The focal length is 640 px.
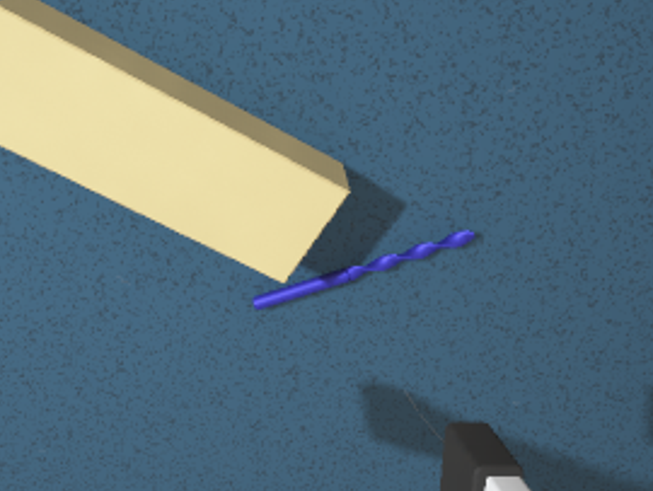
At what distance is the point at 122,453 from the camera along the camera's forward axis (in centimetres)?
24.0

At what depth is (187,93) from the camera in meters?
0.161

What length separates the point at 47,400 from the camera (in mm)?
224

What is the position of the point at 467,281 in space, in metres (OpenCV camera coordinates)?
(0.043, 0.011, 0.212)

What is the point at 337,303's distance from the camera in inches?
8.36

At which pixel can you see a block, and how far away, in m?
(146, 139), 0.157 m

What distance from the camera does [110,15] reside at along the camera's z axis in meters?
0.159

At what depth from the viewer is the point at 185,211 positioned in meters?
0.168

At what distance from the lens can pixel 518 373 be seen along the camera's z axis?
23.3cm

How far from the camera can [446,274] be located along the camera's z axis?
210mm

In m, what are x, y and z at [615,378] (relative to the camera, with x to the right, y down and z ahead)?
(0.096, 0.044, 0.237)
